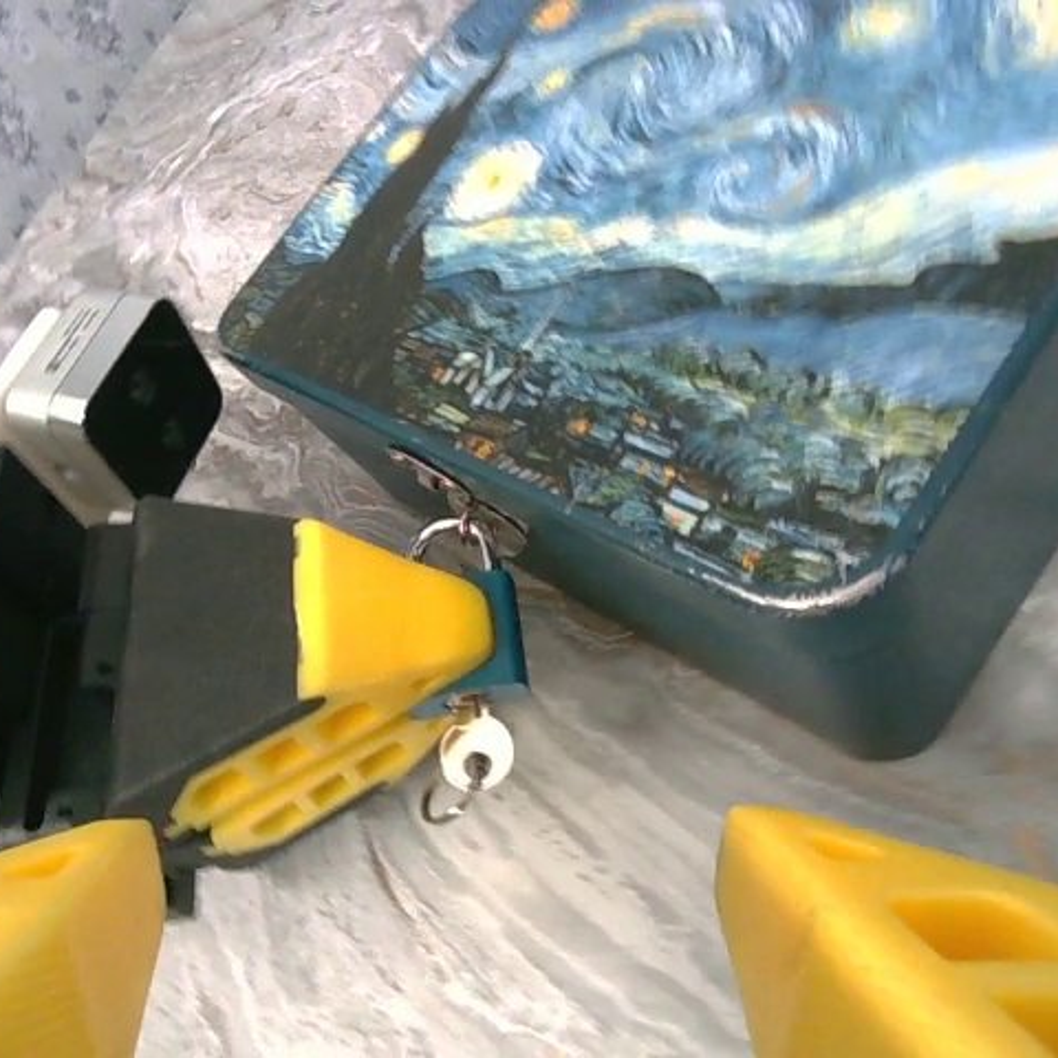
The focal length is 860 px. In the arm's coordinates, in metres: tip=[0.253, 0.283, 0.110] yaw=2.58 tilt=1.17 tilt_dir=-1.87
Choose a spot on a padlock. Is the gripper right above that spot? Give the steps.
Padlock: pixel (508, 629)
Spot straight below the gripper: (711, 976)
Gap right in the image ≈ -0.011 m
Gap up in the image ≈ 0.052 m
Image right, in the arm's axes = (cos(yaw), sin(yaw)) = (cos(2.58), sin(2.58)) = (-0.846, 0.533)
Image up, in the arm's axes = (-sin(yaw), cos(yaw)) = (-0.533, -0.846)
Move = gap right · image right + gap up · image up = -0.011 · (-0.846, 0.533) + 0.052 · (-0.533, -0.846) = (-0.018, -0.050) m
Goal = tip + move = (0.253, 0.283) + (-0.018, -0.050) = (0.235, 0.233) m
Length of the move = √((-0.018)² + (-0.050)²) = 0.053 m
Lined up (within 0.02 m)? 0.053 ≥ 0.02, so no
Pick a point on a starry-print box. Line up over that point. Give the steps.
Starry-print box: pixel (779, 289)
Spot straight below the gripper: (711, 976)
Gap right in the image ≈ 0.051 m
Gap up in the image ≈ 0.078 m
Image right, in the arm's axes = (cos(yaw), sin(yaw)) = (cos(2.58), sin(2.58)) = (-0.846, 0.533)
Image up, in the arm's axes = (-sin(yaw), cos(yaw)) = (-0.533, -0.846)
Move = gap right · image right + gap up · image up = 0.051 · (-0.846, 0.533) + 0.078 · (-0.533, -0.846) = (-0.085, -0.039) m
Goal = tip + move = (0.253, 0.283) + (-0.085, -0.039) = (0.168, 0.244) m
Length of the move = √((-0.085)² + (-0.039)²) = 0.094 m
Lined up to begin with (within 0.02 m)? 0.094 ≥ 0.02, so no
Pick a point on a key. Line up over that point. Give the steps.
Key: pixel (474, 761)
Spot straight below the gripper: (711, 976)
Gap right in the image ≈ -0.020 m
Gap up in the image ≈ 0.030 m
Image right, in the arm's axes = (cos(yaw), sin(yaw)) = (cos(2.58), sin(2.58)) = (-0.846, 0.533)
Image up, in the arm's axes = (-sin(yaw), cos(yaw)) = (-0.533, -0.846)
Move = gap right · image right + gap up · image up = -0.020 · (-0.846, 0.533) + 0.030 · (-0.533, -0.846) = (0.001, -0.036) m
Goal = tip + move = (0.253, 0.283) + (0.001, -0.036) = (0.254, 0.247) m
Length of the move = √(0.001² + (-0.036)²) = 0.036 m
Lined up to begin with (within 0.02 m)? 0.036 ≥ 0.02, so no
